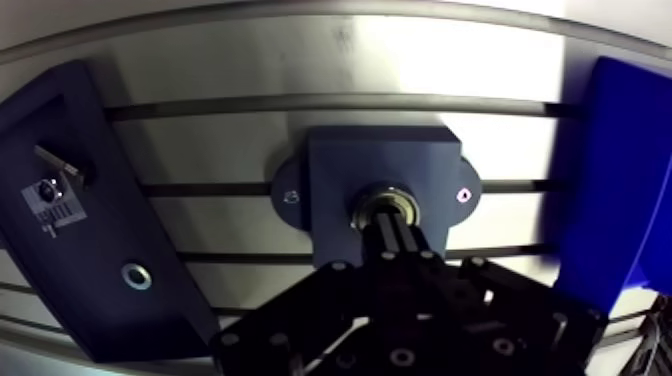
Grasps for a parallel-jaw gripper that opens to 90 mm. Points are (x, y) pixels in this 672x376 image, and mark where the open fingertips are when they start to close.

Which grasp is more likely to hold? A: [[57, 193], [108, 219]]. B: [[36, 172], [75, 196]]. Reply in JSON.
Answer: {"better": "B", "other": "finger_hits_object"}

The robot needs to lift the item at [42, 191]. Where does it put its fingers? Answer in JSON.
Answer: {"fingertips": [[33, 154], [76, 216]]}

